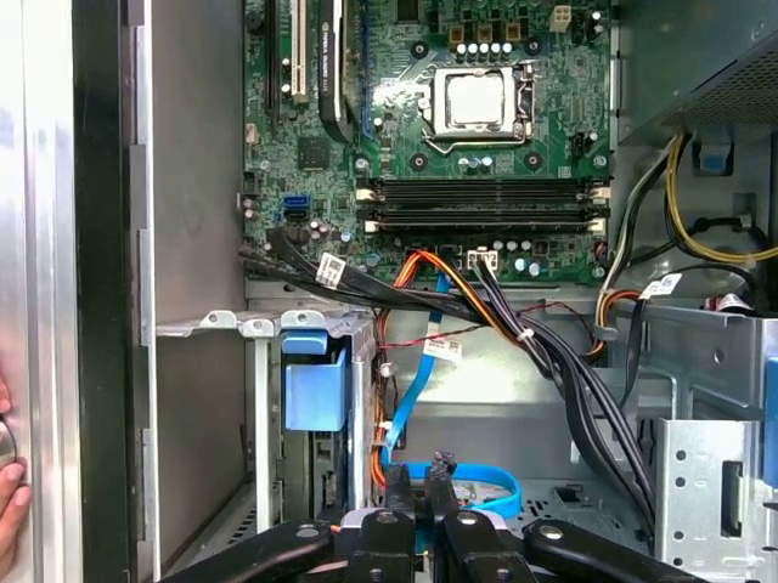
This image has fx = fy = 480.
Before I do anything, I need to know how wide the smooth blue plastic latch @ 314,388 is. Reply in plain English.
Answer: The smooth blue plastic latch @ 314,388 measures 2.4 centimeters across.
